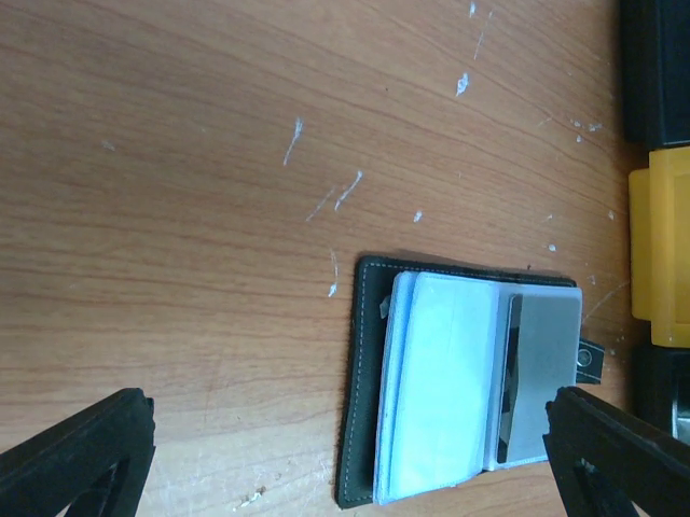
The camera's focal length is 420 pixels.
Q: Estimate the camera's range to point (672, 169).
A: 24.3 cm
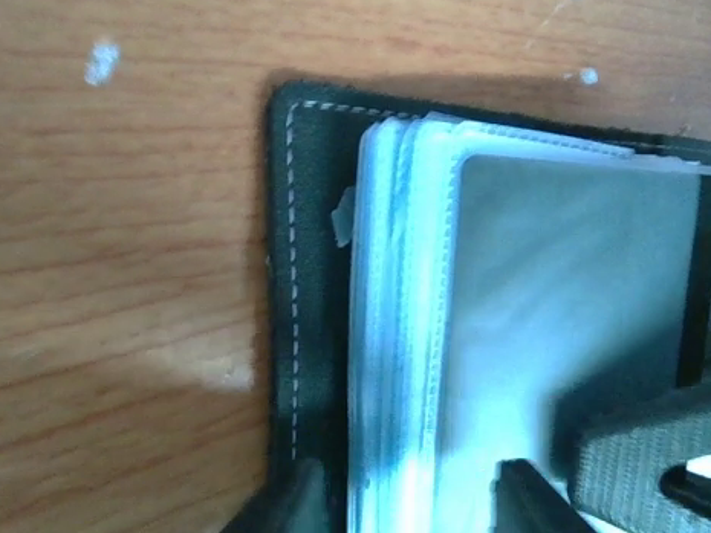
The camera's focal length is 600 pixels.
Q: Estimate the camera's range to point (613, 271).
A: 10.9 cm
